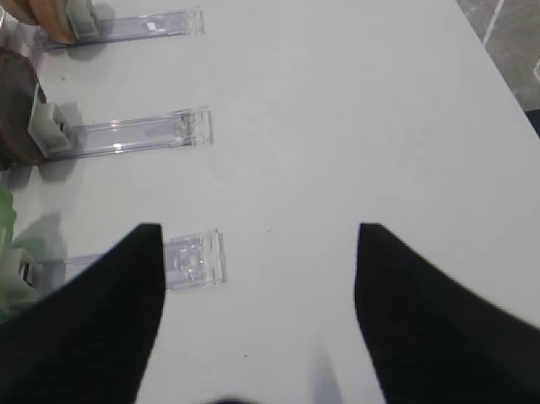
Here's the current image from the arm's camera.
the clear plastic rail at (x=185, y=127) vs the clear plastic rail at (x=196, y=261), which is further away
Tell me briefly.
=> The clear plastic rail at (x=185, y=127) sits farther back.
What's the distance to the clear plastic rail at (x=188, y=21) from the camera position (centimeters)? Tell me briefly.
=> The camera is 50.5 centimetres from the clear plastic rail at (x=188, y=21).
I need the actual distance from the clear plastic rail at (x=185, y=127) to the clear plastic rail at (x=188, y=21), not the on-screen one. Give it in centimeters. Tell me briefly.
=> I get 14.7 centimetres.
